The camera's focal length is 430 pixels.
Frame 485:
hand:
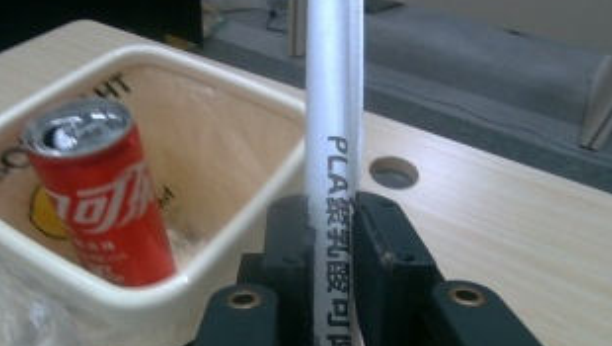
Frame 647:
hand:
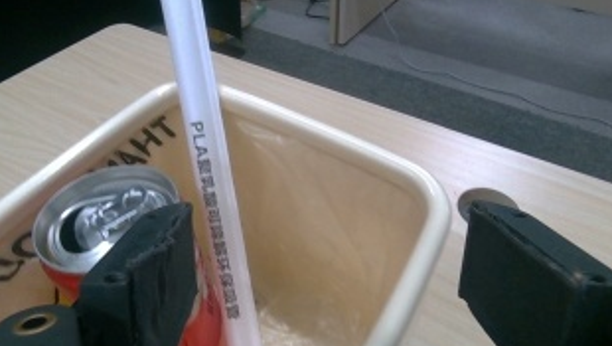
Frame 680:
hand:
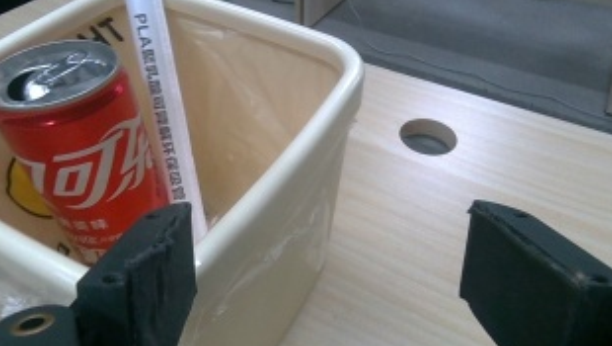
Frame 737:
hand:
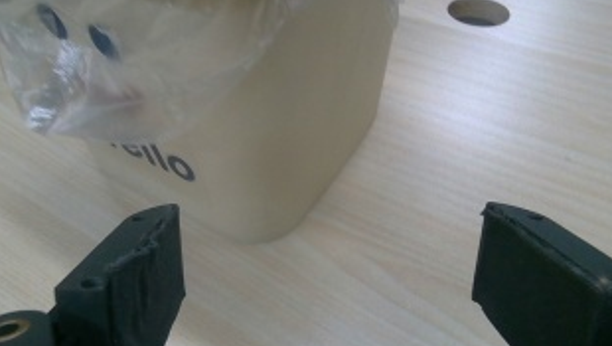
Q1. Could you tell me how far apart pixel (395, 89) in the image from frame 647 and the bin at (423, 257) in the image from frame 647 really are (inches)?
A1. As the crow flies, pixel (395, 89) in the image from frame 647 to the bin at (423, 257) in the image from frame 647 is 59.0 inches.

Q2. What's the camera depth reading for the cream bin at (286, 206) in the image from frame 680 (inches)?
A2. The camera is separated from the cream bin at (286, 206) in the image from frame 680 by 6.2 inches.

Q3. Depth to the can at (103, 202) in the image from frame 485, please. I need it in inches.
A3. Judging by eye, the can at (103, 202) in the image from frame 485 is 8.7 inches from the camera.

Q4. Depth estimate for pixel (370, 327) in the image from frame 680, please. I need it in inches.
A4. Pixel (370, 327) in the image from frame 680 lies at roughly 10.2 inches from the camera.

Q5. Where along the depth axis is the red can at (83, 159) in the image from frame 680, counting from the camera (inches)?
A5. Along the camera's viewing axis, the red can at (83, 159) in the image from frame 680 is 6.8 inches out.

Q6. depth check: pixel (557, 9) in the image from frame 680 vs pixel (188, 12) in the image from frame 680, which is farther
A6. Between pixel (557, 9) in the image from frame 680 and pixel (188, 12) in the image from frame 680, the one lying at greater depth is pixel (557, 9) in the image from frame 680.

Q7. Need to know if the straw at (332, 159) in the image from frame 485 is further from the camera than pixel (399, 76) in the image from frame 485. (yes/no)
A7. no

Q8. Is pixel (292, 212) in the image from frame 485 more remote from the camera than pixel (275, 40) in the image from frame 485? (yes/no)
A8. no

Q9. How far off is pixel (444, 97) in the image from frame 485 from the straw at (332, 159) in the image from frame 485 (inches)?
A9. The distance of the straw at (332, 159) in the image from frame 485 from pixel (444, 97) in the image from frame 485 is about 68.5 inches.

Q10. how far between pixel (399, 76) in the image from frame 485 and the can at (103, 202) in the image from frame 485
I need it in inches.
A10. A string stretched from pixel (399, 76) in the image from frame 485 to the can at (103, 202) in the image from frame 485 would measure 68.2 inches.

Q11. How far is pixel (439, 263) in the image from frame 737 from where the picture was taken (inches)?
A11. Looking through the camera, pixel (439, 263) in the image from frame 737 is about 8.2 inches away.

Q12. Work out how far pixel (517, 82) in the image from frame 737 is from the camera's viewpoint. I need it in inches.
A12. The distance between the lens and pixel (517, 82) in the image from frame 737 is 12.0 inches.

